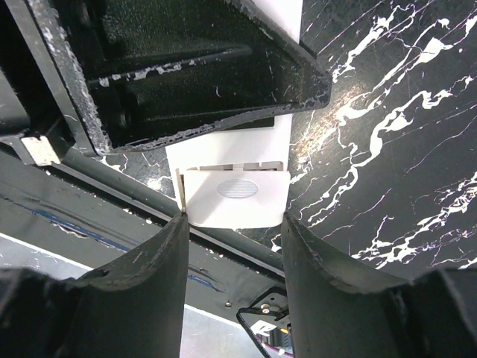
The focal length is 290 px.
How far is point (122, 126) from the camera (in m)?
0.094
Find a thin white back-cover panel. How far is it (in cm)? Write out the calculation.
Pixel: (237, 195)
Endpoints: (185, 199), (286, 199)
Size in the image = 286 - 185 = 101 px
True size ~ 4.9 cm
Distance from the camera = focal length * true size / size in the image = 290 * 4.9 / 101 = 14.1 cm
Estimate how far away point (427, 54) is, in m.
0.229
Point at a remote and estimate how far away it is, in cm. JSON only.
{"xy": [282, 18], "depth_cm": 9.6}
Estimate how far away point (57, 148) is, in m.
0.080
